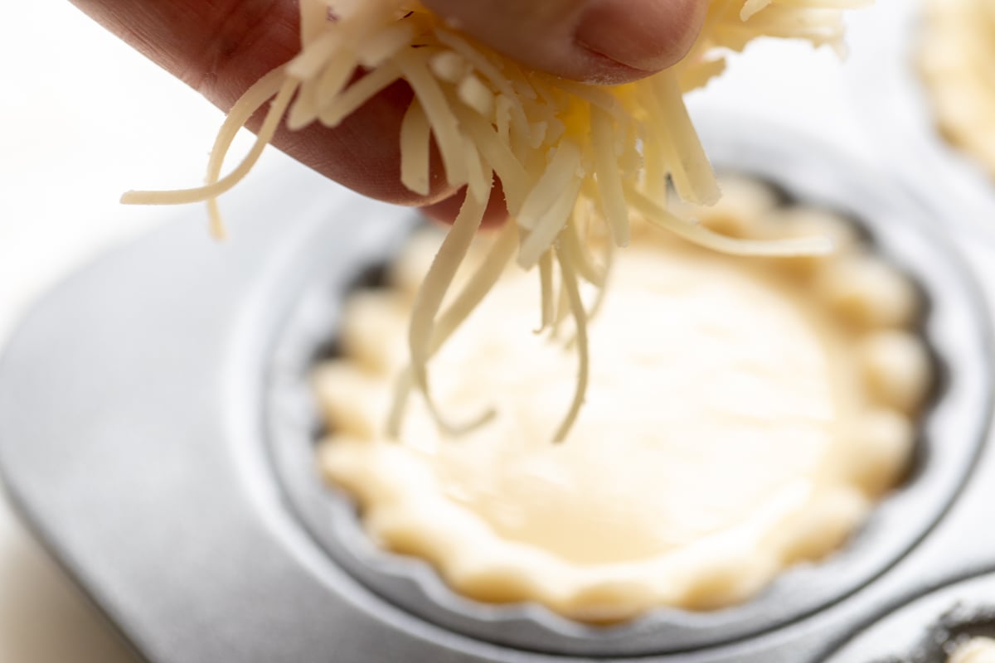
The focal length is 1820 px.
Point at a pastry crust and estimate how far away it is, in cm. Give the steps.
Pixel: (653, 437)
Opposite edges: (330, 476), (927, 382)
Size in the image = sqrt((927 - 330)^2 + (476 - 382)^2) = 604 px
Physical size: about 7.8 cm
Depth = focal length * physical size / size in the image = 1820 * 7.8 / 604 = 23.5 cm
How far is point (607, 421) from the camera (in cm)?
23.5
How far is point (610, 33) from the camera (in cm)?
17.8
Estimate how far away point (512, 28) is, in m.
0.176
